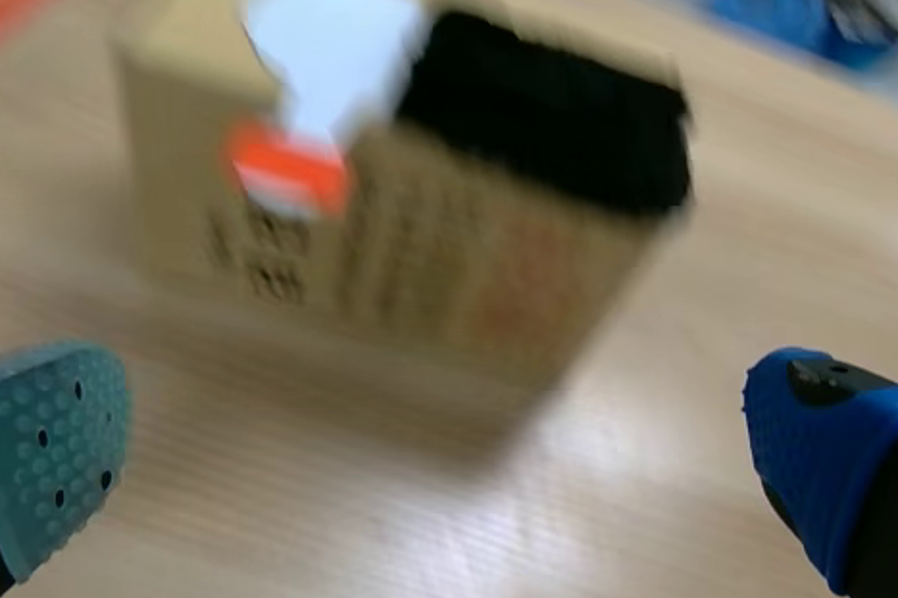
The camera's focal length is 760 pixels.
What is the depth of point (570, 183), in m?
0.227
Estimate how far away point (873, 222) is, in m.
0.466
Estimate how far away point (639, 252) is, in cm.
24.9
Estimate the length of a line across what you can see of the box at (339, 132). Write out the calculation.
Real size ≈ 17.2 cm
Edge pixels: (117, 36), (637, 262)
Size in the image = √((637 − 117)² + (262 − 36)²) = 567 px
